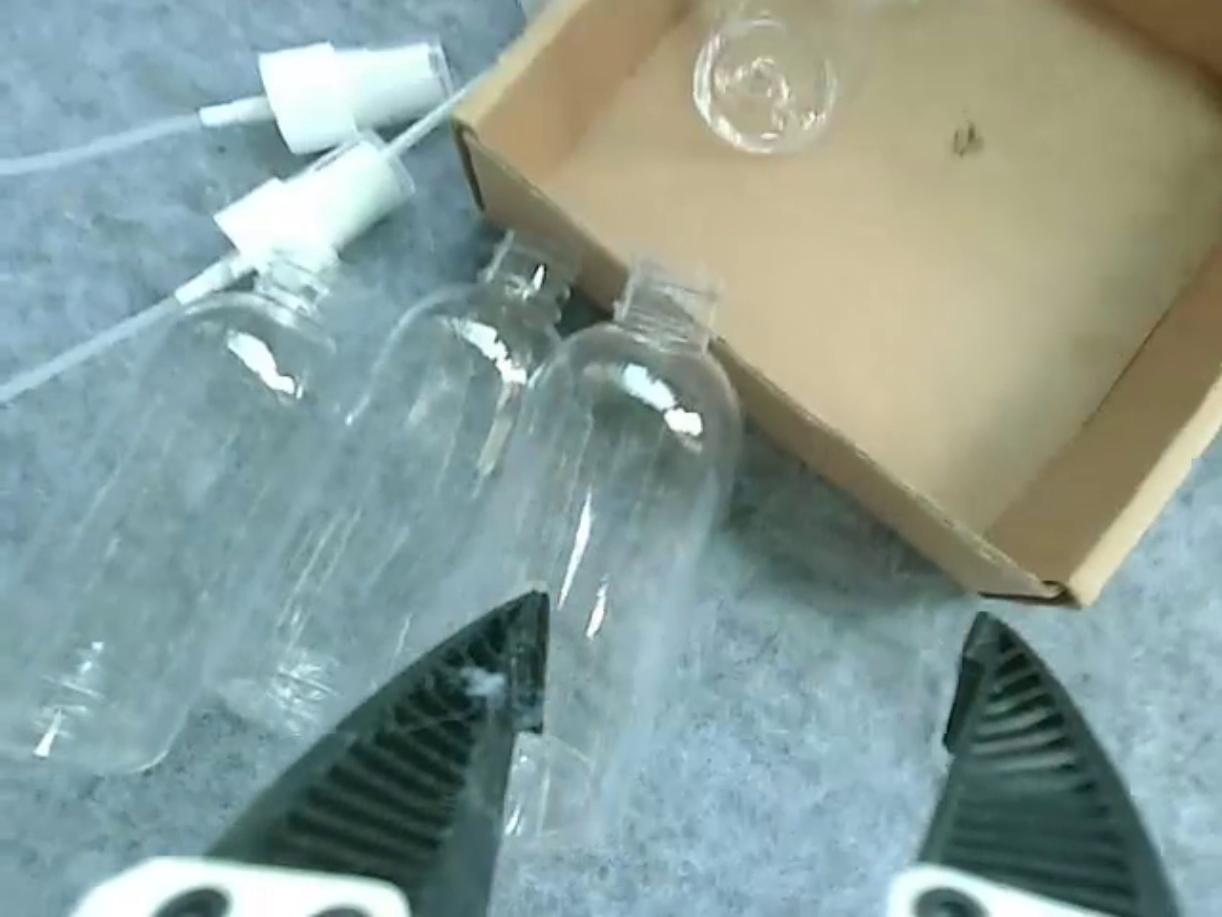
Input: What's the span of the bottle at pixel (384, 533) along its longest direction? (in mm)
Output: Around 120 mm, longest side.
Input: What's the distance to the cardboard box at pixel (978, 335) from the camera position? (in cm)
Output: It's roughly 20.8 cm from the lens.
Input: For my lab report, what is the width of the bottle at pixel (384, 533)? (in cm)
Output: About 3.5 cm.
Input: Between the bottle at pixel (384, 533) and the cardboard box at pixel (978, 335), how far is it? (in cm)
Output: Just about 14.8 cm.
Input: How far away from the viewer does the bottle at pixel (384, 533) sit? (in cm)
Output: The bottle at pixel (384, 533) sits about 19.8 cm away.
